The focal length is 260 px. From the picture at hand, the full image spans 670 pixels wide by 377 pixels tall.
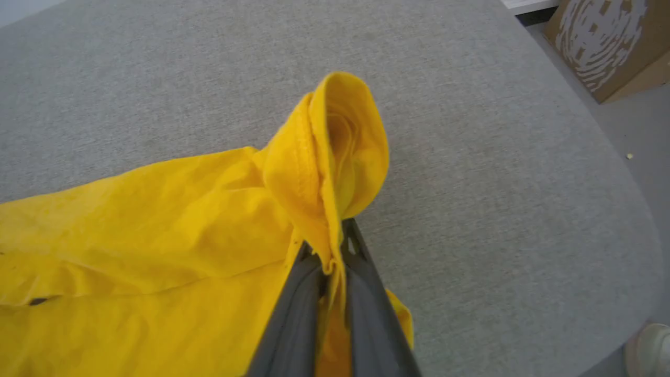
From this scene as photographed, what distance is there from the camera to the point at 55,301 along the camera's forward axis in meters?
0.14

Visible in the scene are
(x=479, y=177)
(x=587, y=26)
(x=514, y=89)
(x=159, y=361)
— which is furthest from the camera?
(x=587, y=26)

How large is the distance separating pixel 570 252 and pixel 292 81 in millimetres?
209

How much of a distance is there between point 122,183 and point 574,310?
0.27 metres

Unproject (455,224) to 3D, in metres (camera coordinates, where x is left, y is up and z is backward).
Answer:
(-0.072, -0.022, -0.152)

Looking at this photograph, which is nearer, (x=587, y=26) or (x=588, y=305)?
(x=588, y=305)

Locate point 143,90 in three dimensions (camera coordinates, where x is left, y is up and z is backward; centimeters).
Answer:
(14.5, 7.4, -19.2)

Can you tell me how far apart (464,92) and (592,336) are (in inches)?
6.44

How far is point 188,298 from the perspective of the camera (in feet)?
0.46

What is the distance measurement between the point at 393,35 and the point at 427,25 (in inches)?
1.22

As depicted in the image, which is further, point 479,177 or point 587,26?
point 587,26

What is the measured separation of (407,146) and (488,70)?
0.09 meters

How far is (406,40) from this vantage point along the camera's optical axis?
0.653ft

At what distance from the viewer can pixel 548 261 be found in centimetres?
14.6

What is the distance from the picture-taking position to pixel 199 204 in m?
0.14

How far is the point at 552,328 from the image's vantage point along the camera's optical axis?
136 millimetres

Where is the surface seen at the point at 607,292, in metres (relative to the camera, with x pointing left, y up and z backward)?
(-0.156, -0.060, -0.138)

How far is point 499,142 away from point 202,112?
203 mm

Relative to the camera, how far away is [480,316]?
0.14 metres

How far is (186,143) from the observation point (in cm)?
17.3

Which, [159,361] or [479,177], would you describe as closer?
[159,361]

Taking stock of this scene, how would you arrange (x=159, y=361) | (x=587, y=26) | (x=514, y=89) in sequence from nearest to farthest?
1. (x=159, y=361)
2. (x=514, y=89)
3. (x=587, y=26)

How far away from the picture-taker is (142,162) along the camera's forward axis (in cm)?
17.1
